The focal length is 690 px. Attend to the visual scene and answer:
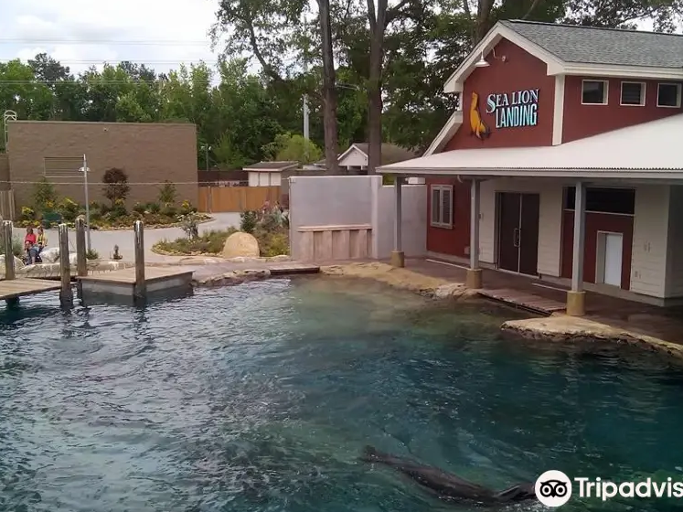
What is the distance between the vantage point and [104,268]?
19382 mm

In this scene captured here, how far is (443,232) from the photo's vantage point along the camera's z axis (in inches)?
822

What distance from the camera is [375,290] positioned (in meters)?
17.6

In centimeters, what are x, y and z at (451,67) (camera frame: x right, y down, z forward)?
(429, -740, 2695)

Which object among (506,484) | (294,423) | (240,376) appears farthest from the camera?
(240,376)

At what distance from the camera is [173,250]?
22.6 meters

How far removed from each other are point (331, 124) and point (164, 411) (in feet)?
62.3

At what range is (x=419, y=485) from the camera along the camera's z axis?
7571 millimetres

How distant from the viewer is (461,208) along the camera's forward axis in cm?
1995

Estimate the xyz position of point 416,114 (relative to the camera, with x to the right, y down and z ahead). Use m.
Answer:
(3.03, -5.71, 27.80)

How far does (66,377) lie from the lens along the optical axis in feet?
36.7

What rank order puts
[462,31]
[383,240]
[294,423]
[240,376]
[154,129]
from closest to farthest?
1. [294,423]
2. [240,376]
3. [383,240]
4. [462,31]
5. [154,129]

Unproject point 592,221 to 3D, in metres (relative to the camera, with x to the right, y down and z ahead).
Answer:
(5.56, -0.76, 15.34)

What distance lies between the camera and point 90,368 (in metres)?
11.6

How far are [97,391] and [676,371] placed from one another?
912 centimetres

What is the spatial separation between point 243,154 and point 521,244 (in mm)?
36716

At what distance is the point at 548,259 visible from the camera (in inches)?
659

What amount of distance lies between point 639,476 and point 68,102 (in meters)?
64.2

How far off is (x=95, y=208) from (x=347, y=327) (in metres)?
21.5

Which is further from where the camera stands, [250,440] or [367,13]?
[367,13]

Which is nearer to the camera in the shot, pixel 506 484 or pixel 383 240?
pixel 506 484

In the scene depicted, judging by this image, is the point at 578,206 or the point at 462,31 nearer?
the point at 578,206

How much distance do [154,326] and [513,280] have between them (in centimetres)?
887
